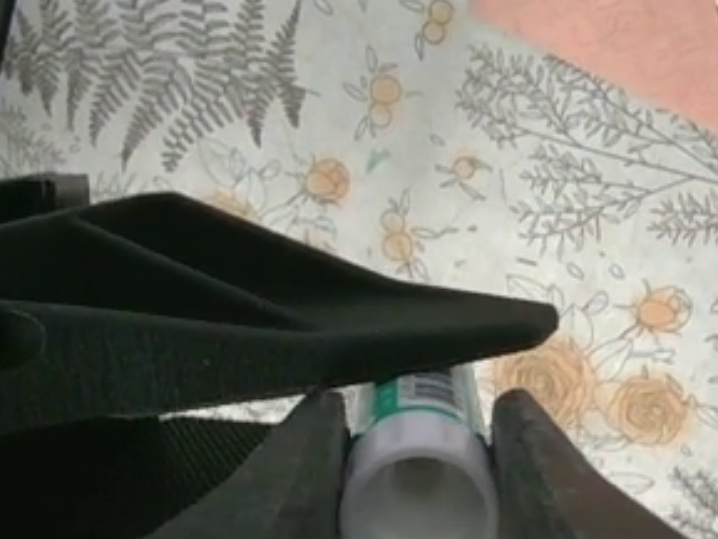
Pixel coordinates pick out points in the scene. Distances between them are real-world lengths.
Distance from point [160, 140] to point [363, 147]? Roughly is fine.
Answer:
9 centimetres
please estimate depth for point [669, 433]
Roughly is fine.
Answer:
40 centimetres
How much distance separates the camera from point [363, 147]? Roughly is fine.
Answer:
42 centimetres
farther from camera: point [309, 160] than point [38, 264]?
Answer:
yes
Length of the straight line joining point [639, 1] and point [38, 264]? Roughly is fine.
Answer:
27 centimetres
dist point [309, 160] to point [8, 421]? Roughly is fine.
Answer:
30 centimetres
